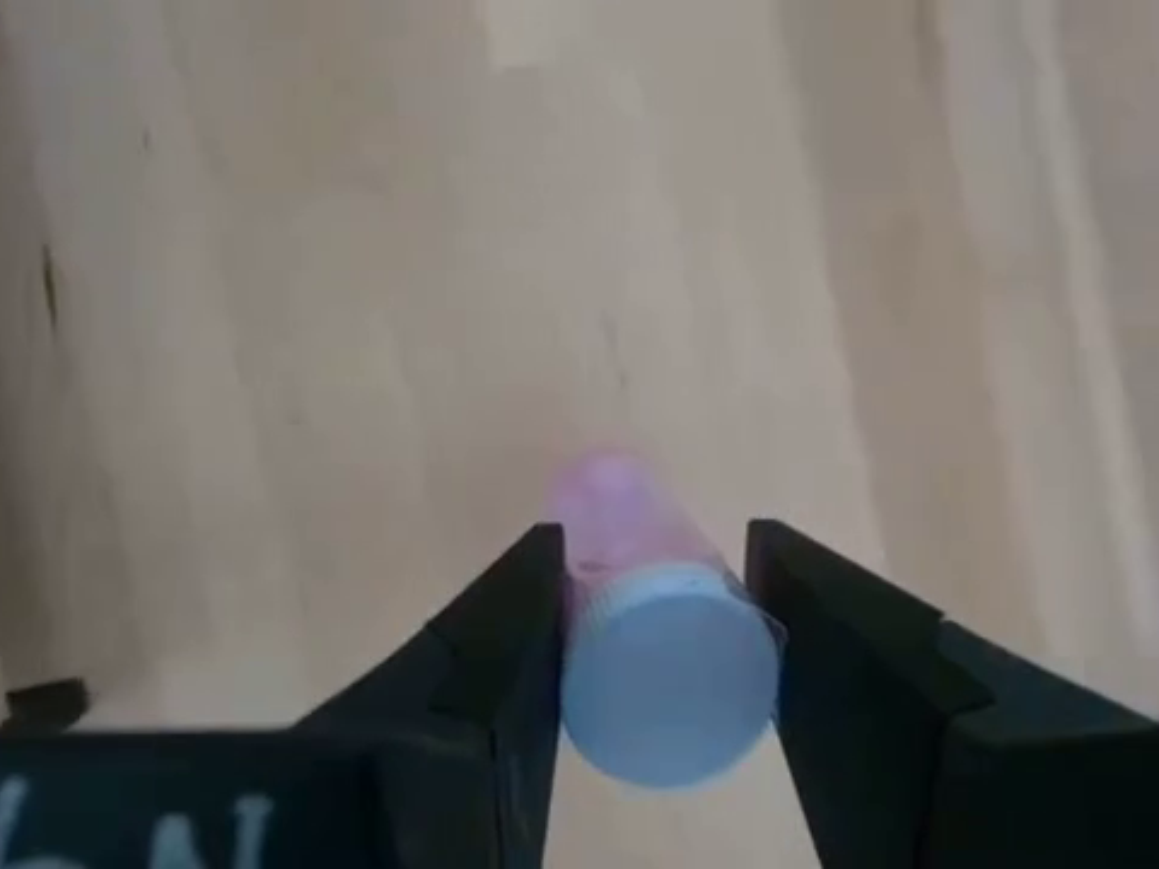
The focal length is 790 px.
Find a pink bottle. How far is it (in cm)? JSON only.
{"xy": [670, 684], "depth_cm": 8.9}
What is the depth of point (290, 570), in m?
0.244
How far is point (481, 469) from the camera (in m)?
0.248
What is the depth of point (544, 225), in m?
0.249
